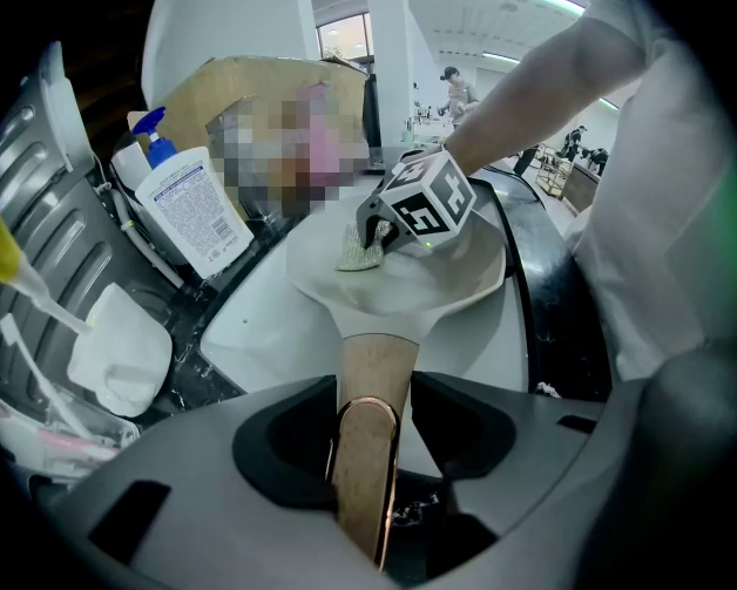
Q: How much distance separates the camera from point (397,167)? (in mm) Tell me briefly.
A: Estimated at 187 mm.
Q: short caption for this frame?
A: Scrubbing a pan in a sink
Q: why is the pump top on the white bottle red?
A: It isn't red, the pump top on that bottle is blue.
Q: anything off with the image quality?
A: Fisheye distortion, dark corners, one pixelated patch
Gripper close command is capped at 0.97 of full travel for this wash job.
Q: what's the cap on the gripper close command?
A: It's capped at 0.97 of full travel.
